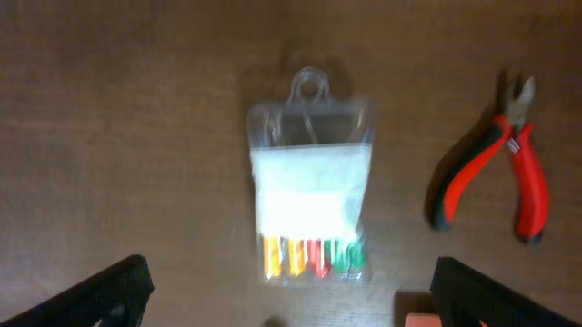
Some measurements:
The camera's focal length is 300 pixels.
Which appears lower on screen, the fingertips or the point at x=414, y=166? The fingertips.
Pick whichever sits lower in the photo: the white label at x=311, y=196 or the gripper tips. The gripper tips.
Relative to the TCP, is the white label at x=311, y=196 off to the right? Yep.
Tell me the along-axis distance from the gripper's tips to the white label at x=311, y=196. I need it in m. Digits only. 0.066
